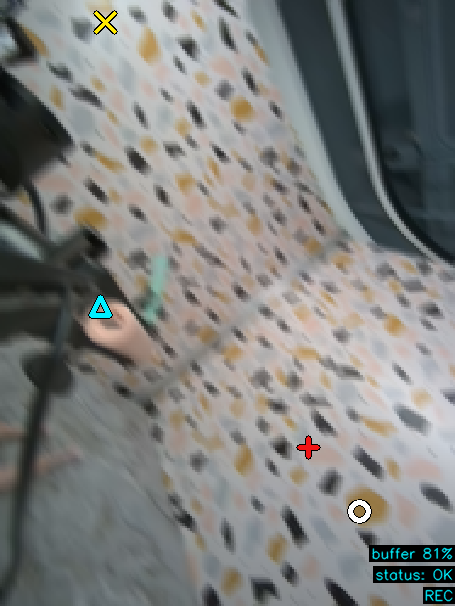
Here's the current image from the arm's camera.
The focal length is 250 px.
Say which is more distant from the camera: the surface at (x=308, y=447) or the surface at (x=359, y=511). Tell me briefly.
Probably the surface at (x=308, y=447).

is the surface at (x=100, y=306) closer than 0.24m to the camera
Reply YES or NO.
YES

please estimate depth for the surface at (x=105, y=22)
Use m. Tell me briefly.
Looks like 0.512m.

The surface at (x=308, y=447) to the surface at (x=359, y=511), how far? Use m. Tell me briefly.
approx 0.133m

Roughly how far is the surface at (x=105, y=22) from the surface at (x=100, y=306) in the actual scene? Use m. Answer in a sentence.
They're about 0.719m apart.

